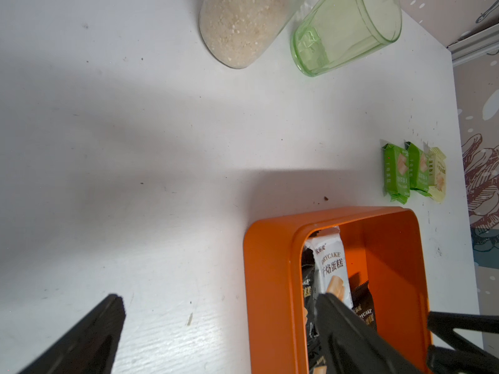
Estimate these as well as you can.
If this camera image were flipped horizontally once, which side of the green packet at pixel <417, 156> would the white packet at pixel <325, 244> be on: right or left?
Right
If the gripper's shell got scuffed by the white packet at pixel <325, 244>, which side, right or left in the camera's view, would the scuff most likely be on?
Right
